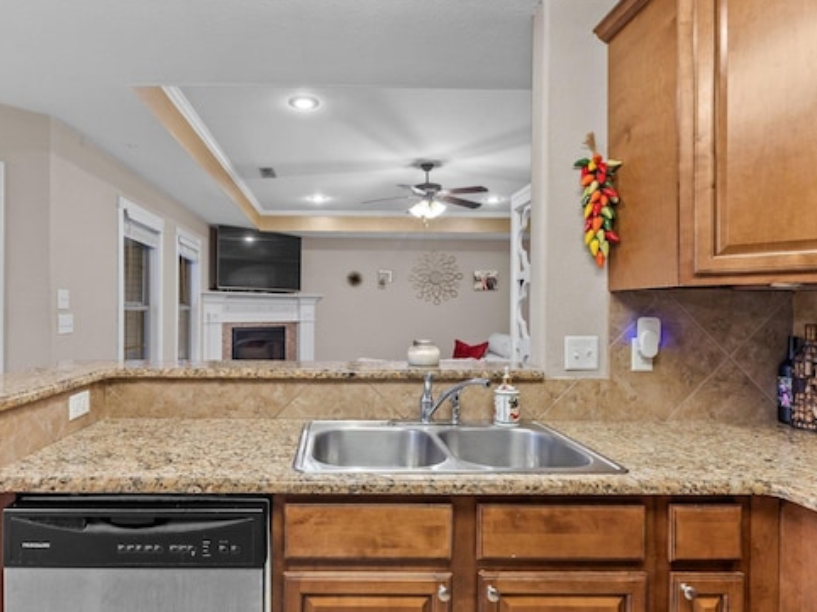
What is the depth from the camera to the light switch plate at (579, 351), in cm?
181.8
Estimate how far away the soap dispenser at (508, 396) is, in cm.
172.9
